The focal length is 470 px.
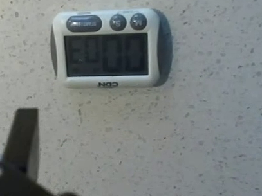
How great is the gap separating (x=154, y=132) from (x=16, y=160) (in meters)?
0.275

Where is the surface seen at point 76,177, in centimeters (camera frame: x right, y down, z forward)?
(-4.8, 6.9, 41.2)

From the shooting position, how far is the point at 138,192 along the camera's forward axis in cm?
41.5

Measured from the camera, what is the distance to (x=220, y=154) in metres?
0.400

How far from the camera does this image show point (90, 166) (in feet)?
1.336

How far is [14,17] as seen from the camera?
0.358 metres

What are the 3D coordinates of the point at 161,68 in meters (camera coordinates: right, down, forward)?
(0.022, -0.023, 0.371)

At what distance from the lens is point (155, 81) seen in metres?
0.361

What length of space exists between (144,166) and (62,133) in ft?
0.241

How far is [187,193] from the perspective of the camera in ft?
1.357

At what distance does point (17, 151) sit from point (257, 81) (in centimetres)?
28.0

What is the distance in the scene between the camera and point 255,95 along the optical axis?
38.0cm

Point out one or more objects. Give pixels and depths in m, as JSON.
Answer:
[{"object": "remote", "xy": [107, 49], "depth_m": 0.351}]

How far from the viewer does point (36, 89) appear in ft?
1.252

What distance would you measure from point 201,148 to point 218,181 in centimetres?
3.4

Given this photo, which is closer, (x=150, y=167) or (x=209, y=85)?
(x=209, y=85)
